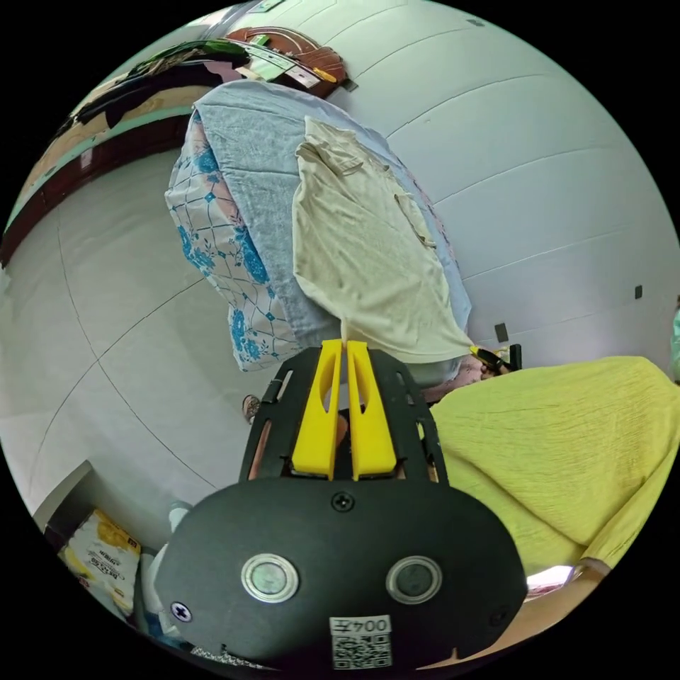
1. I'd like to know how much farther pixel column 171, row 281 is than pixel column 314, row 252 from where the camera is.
53.1 cm
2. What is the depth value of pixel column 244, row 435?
102.4 cm
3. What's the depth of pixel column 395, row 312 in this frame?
44.8 cm
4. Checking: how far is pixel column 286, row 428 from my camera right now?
7.1 cm
